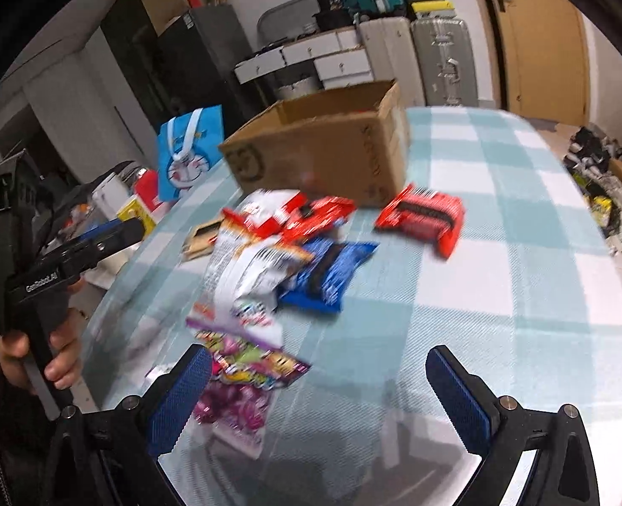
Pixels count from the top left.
(1) depth of point 187,437
Answer in centimetres. Roughly is fine. Tell me briefly.
Solution: Maybe 16 cm.
(2) Point 366,237: how much farther than the white bag seen at 252,262, in centimetres? Roughly is fine. Tell me briefly.
Solution: Looks like 8 cm.
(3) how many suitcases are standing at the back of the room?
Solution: two suitcases
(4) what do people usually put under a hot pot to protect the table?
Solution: a trivet
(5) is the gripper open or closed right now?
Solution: the gripper is open, with its two jaws spread apart.
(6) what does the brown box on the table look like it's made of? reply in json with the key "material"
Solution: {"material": "cardboard"}
(7) From the camera's point of view, is the open brown cardboard box seen at 327,152 more than 53 cm away?
Solution: Nope.
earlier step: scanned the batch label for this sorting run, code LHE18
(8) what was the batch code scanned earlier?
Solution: the batch code scanned earlier was LHE18.
